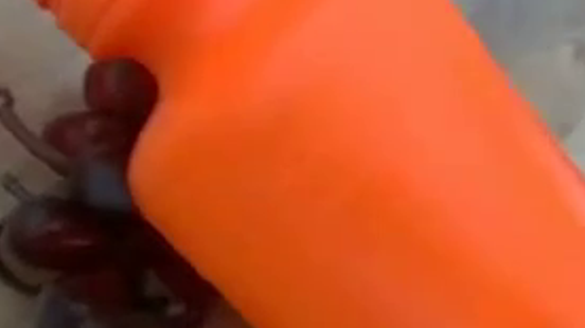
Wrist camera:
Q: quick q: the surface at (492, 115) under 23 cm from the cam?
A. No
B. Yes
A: B
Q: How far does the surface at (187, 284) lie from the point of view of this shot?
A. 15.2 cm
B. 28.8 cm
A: A
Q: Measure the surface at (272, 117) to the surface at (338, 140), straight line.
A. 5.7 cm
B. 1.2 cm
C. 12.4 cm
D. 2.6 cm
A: B
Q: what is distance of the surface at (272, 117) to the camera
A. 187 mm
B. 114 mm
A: B
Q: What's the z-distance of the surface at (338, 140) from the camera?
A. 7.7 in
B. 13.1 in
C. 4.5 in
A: C
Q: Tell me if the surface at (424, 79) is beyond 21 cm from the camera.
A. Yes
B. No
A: B
